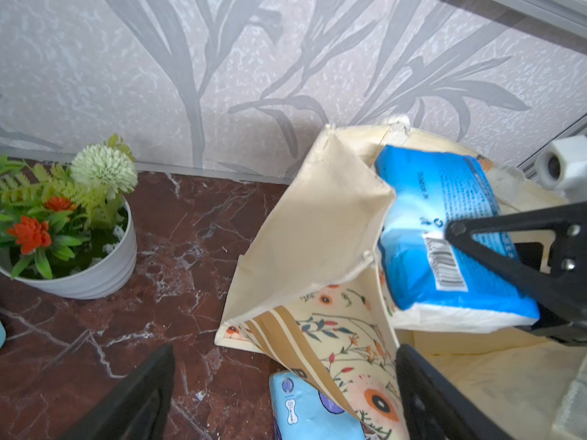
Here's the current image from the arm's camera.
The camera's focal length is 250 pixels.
depth from camera for the spot at pixel (523, 404)
I need it in centimeters.
approximately 19.2 centimeters
Determine the additional camera distance of the white potted artificial plant seen at (62, 244) over the spot at pixel (145, 394). I need it in centimeters.
approximately 15.7 centimeters
Please report the distance between the lens and the spot at pixel (10, 349). I need it in centimeters.
approximately 29.1 centimeters
